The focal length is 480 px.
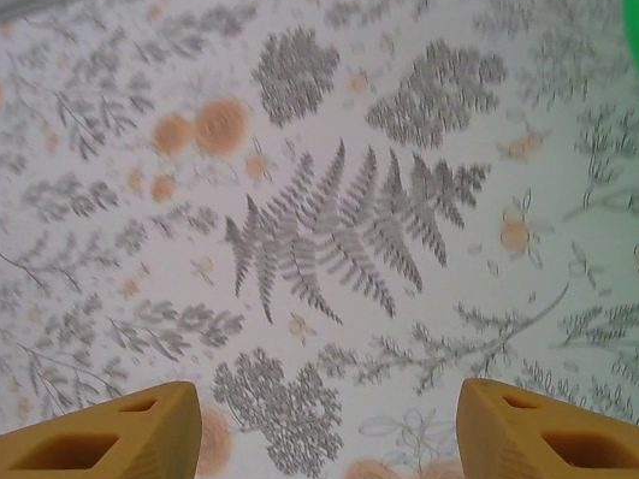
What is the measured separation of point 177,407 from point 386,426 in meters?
0.18

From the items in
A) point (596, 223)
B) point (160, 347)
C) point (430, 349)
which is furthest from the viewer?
point (160, 347)

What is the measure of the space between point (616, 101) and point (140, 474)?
0.789ft

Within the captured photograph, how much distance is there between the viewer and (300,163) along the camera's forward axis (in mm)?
280

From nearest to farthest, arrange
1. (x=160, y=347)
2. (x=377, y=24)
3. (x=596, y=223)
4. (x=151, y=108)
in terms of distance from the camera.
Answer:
(x=596, y=223) < (x=377, y=24) < (x=160, y=347) < (x=151, y=108)

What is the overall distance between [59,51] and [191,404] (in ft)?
1.31

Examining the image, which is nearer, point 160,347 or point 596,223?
point 596,223

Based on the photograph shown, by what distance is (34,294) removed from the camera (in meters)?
0.36

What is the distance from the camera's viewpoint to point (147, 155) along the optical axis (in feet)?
1.09

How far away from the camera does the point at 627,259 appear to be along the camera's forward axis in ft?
0.67

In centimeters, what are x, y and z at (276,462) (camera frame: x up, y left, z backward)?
(-12.3, 2.4, -26.2)

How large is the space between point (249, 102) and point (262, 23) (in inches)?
2.13

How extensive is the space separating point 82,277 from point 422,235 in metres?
0.25

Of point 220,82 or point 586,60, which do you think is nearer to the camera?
point 586,60

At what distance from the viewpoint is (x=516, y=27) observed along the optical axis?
23.8cm

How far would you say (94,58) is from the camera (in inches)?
14.51

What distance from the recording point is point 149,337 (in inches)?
12.19

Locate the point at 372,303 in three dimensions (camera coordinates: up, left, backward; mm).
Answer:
(-34, -28, -251)

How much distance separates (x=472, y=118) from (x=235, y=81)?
0.15 metres

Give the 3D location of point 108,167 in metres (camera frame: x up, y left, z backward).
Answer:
(0.052, 0.154, -0.346)

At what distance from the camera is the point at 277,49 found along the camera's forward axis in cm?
29.8

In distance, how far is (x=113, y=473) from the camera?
62 millimetres
